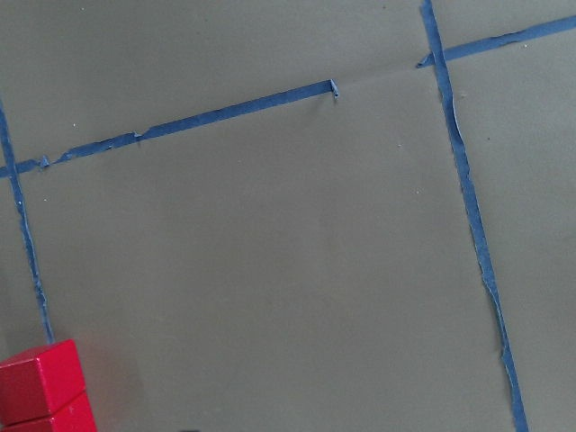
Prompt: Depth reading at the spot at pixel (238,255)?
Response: approx. 14.5 inches

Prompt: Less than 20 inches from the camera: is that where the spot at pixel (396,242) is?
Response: yes

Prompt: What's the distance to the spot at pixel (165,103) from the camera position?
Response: approx. 14.6 inches

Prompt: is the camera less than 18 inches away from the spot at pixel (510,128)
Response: yes

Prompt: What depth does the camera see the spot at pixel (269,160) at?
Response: approx. 14.3 inches

